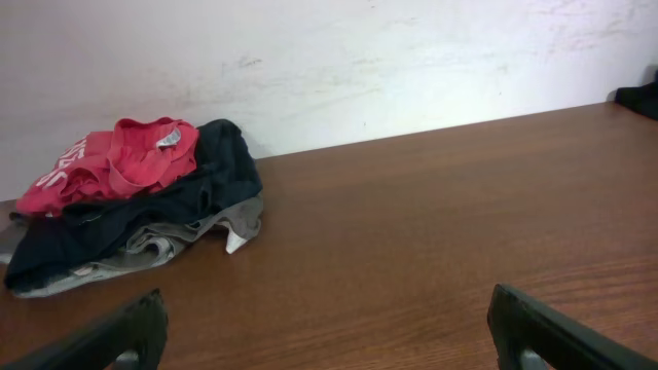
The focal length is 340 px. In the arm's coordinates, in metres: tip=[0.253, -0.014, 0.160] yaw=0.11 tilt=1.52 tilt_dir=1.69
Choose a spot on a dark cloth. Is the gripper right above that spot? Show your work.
Dark cloth: pixel (67, 241)
Spot straight below the gripper: below the picture
Offset right in the picture ≈ -0.307 m
Offset up in the picture ≈ 0.222 m
Picture right, in the arm's axes = (cos(yaw), sin(yaw)) = (cos(0.11), sin(0.11)) = (0.994, 0.110)
Picture up, in the arm's axes = (-sin(yaw), cos(yaw)) = (-0.110, 0.994)
Move = offset right × picture right + offset up × picture up = -0.307 × (0.994, 0.110) + 0.222 × (-0.110, 0.994) = (-0.330, 0.187) m
Goal = tip + move = (0.253, -0.014) + (-0.330, 0.187) = (-0.077, 0.173) m
Distance to move = √((-0.330)² + 0.187²) = 0.379 m
Lined up (within 0.02 m)? 0.379 ≥ 0.02, so no
